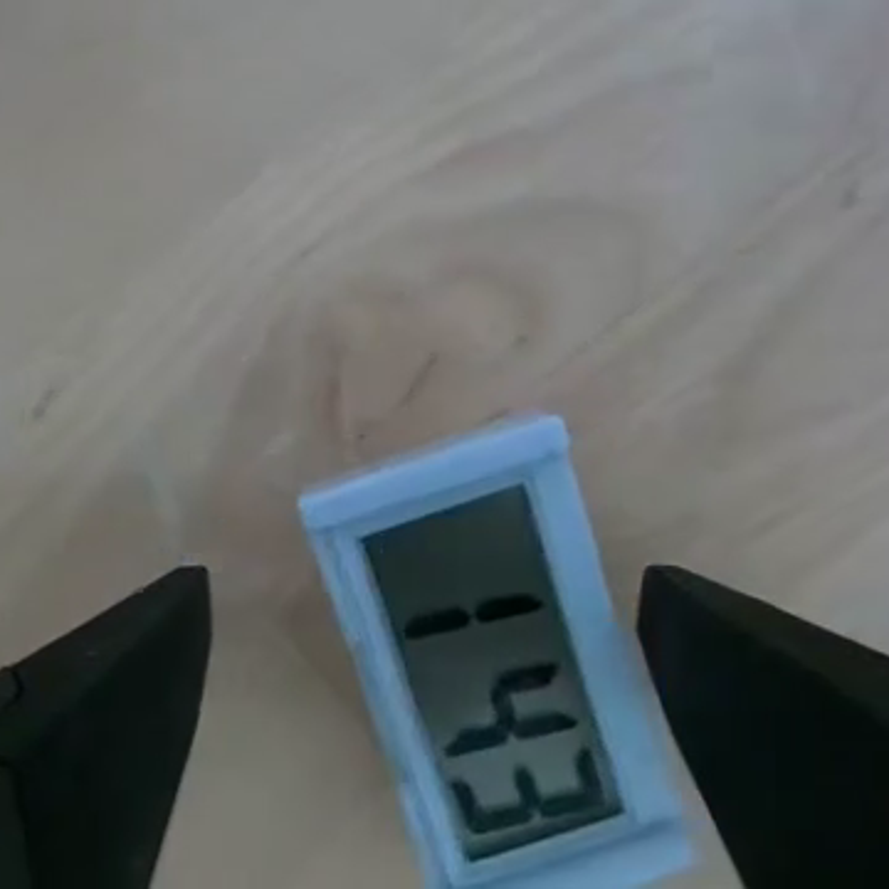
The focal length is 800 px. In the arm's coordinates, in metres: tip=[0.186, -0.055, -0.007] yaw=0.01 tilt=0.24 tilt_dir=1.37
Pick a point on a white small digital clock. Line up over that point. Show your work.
White small digital clock: pixel (448, 532)
Where the gripper would land: (421, 592)
Error right in the picture ≈ 0.003 m
Error up in the picture ≈ 0.009 m
Picture right, in the arm's axes = (cos(yaw), sin(yaw)) = (cos(0.01), sin(0.01)) = (1.000, 0.010)
Picture up, in the arm's axes = (-sin(yaw), cos(yaw)) = (-0.010, 1.000)
Move = error right * picture right + error up * picture up = 0.003 * (1.000, 0.010) + 0.009 * (-0.010, 1.000) = (0.003, 0.009) m
New position = tip + move = (0.186, -0.055) + (0.003, 0.009) = (0.189, -0.046) m
Distance to move = sqrt(0.003^2 + 0.009^2) = 0.009 m
Already lined up (within 0.02 m)? 0.009 < 0.02, so yes
